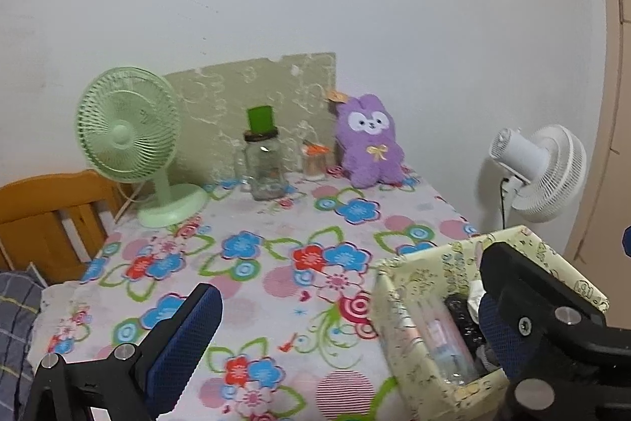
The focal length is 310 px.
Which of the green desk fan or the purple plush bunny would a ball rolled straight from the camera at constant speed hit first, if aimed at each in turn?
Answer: the green desk fan
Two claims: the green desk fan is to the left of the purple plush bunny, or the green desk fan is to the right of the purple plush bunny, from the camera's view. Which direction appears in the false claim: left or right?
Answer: right
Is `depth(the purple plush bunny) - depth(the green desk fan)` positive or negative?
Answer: positive
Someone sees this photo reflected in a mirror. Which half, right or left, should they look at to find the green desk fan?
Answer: right
